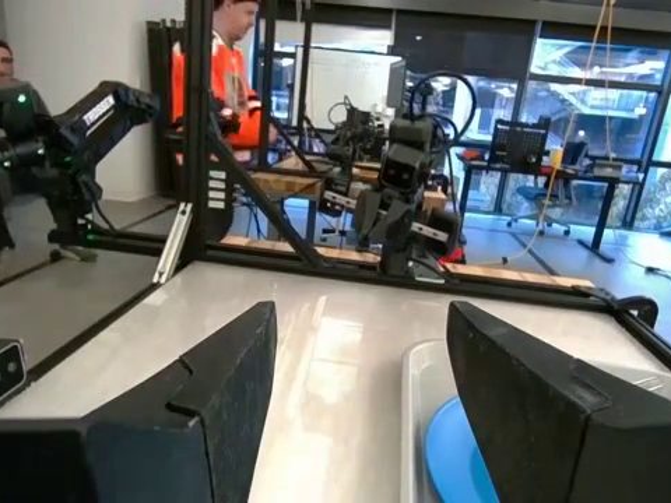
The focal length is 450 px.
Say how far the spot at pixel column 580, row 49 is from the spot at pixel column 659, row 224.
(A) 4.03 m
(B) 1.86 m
(B)
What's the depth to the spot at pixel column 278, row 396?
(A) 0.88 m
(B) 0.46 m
(B)
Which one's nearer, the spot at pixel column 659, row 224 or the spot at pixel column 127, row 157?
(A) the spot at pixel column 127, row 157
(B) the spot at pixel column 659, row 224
(A)
